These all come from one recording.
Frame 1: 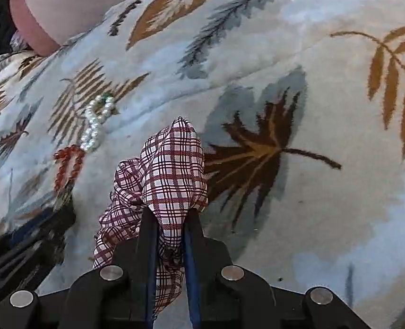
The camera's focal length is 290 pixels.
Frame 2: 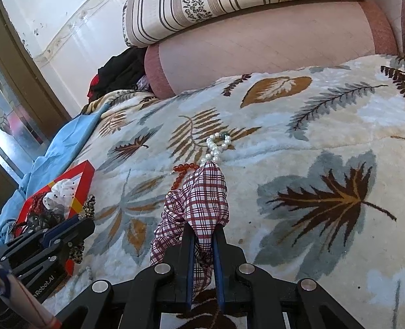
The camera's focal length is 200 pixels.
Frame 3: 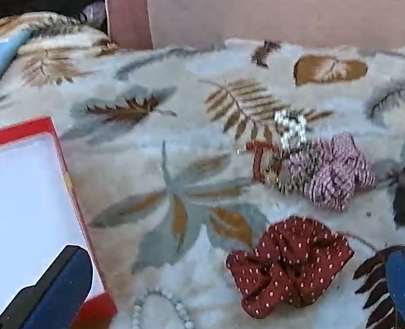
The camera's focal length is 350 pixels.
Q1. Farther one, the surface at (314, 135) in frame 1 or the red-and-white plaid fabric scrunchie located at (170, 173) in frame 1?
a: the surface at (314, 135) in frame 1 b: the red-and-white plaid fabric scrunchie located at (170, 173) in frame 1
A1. a

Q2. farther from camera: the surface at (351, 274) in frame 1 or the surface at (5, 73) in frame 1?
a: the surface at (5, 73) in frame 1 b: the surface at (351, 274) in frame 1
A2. a

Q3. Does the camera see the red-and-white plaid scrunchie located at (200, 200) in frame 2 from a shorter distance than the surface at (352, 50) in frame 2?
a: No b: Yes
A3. b

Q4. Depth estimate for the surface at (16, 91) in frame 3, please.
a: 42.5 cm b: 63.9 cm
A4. b

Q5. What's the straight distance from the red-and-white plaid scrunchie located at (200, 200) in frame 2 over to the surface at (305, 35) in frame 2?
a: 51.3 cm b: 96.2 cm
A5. a

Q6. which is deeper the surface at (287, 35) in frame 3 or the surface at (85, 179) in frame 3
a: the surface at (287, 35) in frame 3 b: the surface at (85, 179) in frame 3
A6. a

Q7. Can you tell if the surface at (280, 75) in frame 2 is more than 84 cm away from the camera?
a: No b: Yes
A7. a

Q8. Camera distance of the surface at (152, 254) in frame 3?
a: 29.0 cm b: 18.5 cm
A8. a

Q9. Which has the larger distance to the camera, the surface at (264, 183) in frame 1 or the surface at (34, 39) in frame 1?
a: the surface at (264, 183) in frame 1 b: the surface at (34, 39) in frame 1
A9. b

